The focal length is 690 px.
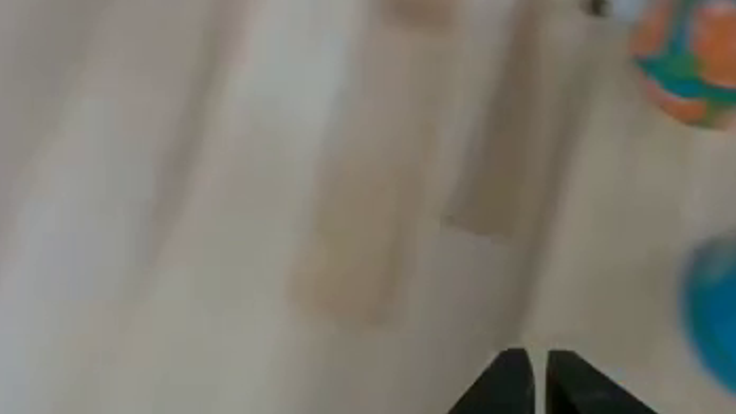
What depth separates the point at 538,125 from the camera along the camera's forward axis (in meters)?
0.307

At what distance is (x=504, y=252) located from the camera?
279mm

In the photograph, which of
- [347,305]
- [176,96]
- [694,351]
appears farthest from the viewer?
[176,96]

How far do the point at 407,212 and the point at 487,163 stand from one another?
0.142ft

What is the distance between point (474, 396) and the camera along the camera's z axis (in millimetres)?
85

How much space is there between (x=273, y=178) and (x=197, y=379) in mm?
81

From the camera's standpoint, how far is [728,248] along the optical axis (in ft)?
0.708

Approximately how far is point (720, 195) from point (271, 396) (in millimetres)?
185

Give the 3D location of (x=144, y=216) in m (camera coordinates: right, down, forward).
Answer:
(-0.079, 0.004, 0.266)

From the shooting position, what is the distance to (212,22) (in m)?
0.305

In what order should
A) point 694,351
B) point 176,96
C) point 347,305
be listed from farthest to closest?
1. point 176,96
2. point 347,305
3. point 694,351

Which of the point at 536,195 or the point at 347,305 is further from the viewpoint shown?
the point at 536,195

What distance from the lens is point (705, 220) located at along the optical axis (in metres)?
0.248

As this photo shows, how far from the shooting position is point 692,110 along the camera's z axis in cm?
25.9

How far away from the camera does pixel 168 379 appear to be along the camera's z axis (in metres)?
0.242

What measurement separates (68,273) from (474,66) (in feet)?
0.603

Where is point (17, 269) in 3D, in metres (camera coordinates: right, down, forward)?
(-0.115, 0.022, 0.252)

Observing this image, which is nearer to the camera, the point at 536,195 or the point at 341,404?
the point at 341,404

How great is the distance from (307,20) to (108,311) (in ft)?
0.478

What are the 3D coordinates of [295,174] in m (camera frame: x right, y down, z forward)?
(-0.027, -0.012, 0.281)

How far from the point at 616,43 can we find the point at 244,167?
15.7cm

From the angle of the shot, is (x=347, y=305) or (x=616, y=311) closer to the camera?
(x=616, y=311)

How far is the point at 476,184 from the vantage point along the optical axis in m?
0.291
